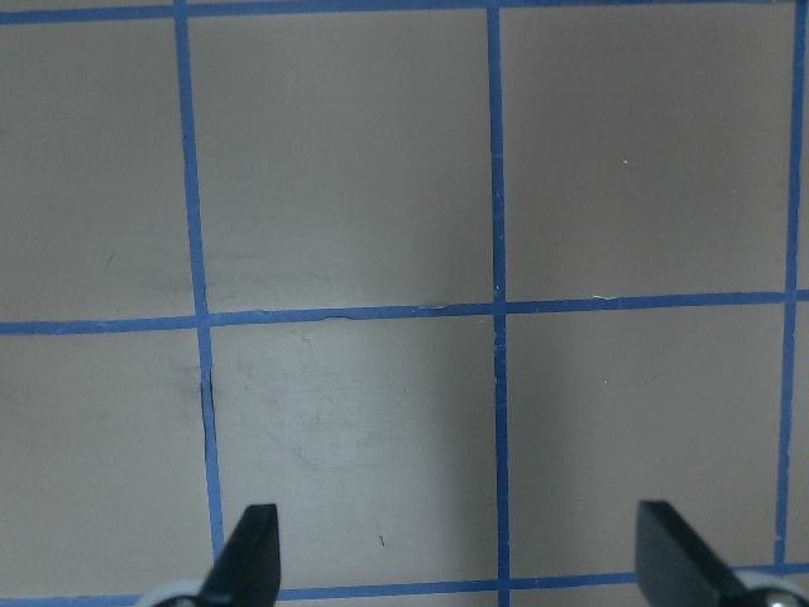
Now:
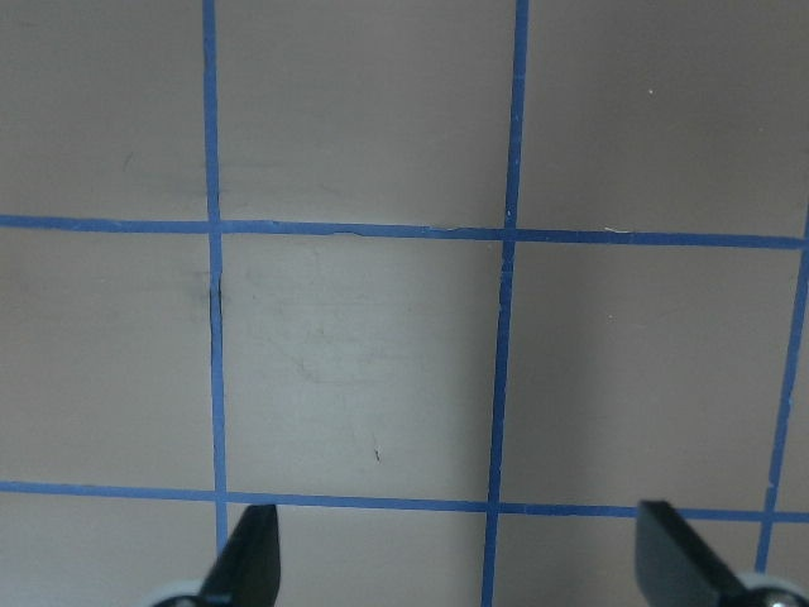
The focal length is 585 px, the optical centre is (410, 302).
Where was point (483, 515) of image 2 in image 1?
[494, 593]
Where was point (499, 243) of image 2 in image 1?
[490, 317]
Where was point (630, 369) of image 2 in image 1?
[629, 433]
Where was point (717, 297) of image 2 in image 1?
[707, 355]
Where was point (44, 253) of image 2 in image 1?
[27, 359]
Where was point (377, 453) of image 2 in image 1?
[382, 538]
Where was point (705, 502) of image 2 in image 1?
hidden
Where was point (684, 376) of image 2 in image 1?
[683, 435]
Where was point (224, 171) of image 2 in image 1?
[209, 264]
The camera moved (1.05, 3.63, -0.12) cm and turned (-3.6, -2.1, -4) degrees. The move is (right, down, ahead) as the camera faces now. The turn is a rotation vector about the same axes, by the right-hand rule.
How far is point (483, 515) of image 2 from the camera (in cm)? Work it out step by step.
In image 1: (494, 593)
Lens distortion: small
With the camera's turn undone = (494, 593) rotated by (3.6, 2.1, 4) degrees = (494, 556)
Shift in y = 556 - 515 = 41 px
Pixels from centre = 556 - 302 = 254 px
Depth = (focal length * move down - pixels from centre * move ahead) / shift = (585 * 3.63 - 254 * (-0.12)) / 41 = (2123.55 - (-30.48)) / 41 = 2154.03 / 41 = 52.5 cm
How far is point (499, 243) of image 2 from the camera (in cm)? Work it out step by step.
In image 1: (490, 317)
Lens distortion: small
With the camera's turn undone = (490, 317) rotated by (3.6, 2.1, 4) degrees = (512, 287)
Shift in y = 287 - 243 = 44 px
Pixels from centre = 287 - 302 = -15 px
Depth = (focal length * move down - pixels from centre * move ahead) / shift = (585 * 3.63 - (-15) * (-0.12)) / 44 = (2123.55 - 1.8) / 44 = 2121.75 / 44 = 48.2 cm
